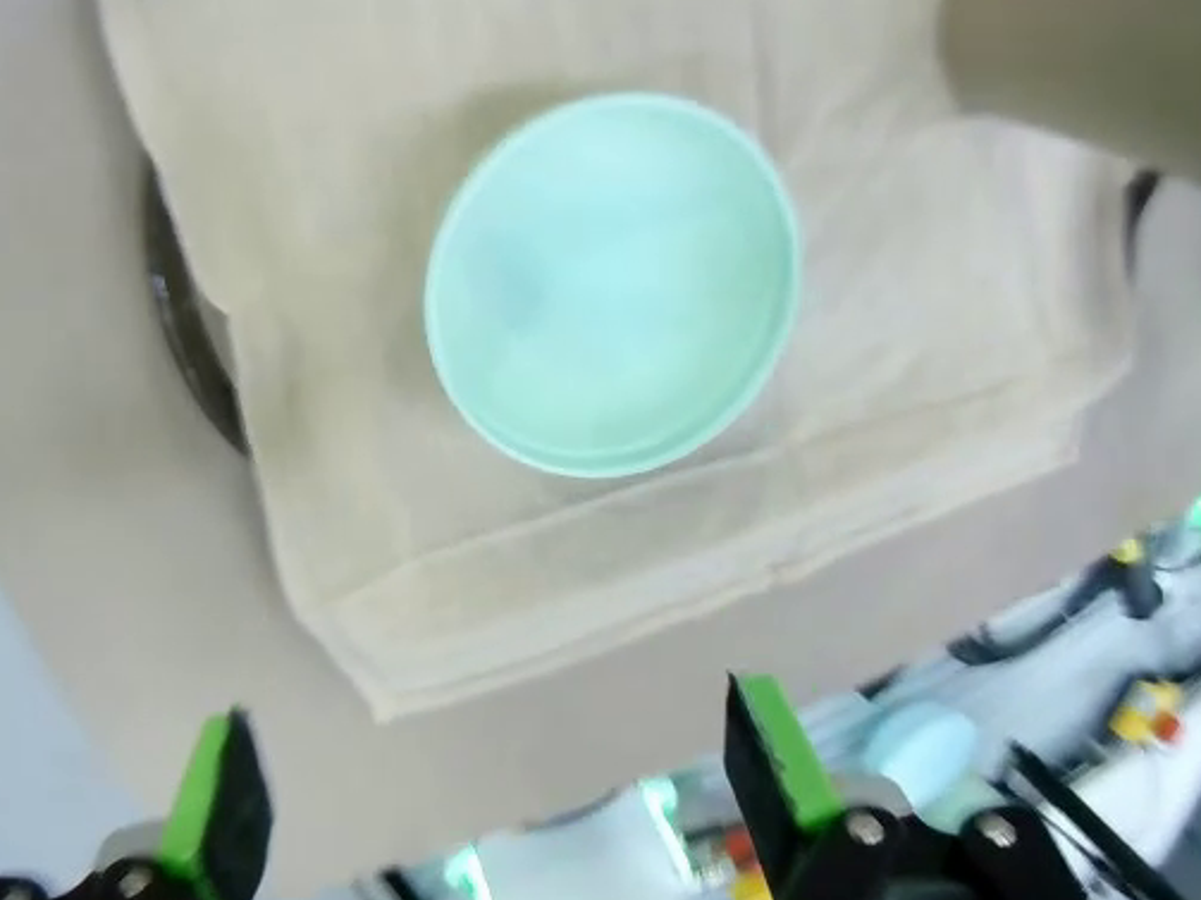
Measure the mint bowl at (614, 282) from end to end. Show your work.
True size: about 11.6 cm
Endpoints: (611, 94), (611, 478)
Size in the image = 478 - 94 = 384 px
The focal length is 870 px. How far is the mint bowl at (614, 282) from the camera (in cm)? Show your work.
Distance from the camera = focal length * true size / size in the image = 870 * 11.6 / 384 = 26.3 cm
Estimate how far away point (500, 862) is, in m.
0.554
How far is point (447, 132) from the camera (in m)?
0.259
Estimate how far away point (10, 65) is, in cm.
20.9
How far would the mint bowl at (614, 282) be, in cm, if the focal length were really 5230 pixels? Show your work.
Distance from the camera = focal length * true size / size in the image = 5230 * 11.6 / 384 = 158.0 cm
